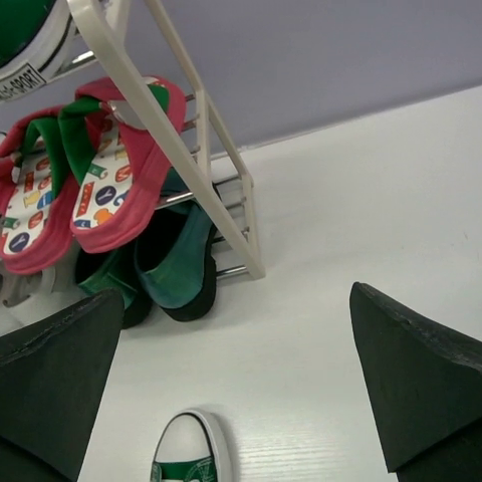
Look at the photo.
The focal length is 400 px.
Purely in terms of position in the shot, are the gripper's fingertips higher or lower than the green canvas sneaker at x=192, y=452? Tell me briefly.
The gripper's fingertips are higher in the shot.
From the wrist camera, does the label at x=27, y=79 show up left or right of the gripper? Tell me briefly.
Left, judging by the image.
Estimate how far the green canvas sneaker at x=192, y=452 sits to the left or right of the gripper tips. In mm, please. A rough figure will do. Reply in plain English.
55 mm left to line up with the green canvas sneaker at x=192, y=452.
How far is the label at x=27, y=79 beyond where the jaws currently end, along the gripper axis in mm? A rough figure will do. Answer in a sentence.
It's 181 mm.
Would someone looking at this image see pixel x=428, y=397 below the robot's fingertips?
Yes.
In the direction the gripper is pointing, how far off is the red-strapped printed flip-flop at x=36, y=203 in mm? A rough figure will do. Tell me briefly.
228 mm.
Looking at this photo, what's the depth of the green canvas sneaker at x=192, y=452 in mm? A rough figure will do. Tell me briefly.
Roughly 421 mm.
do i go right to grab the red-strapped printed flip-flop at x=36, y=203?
No.
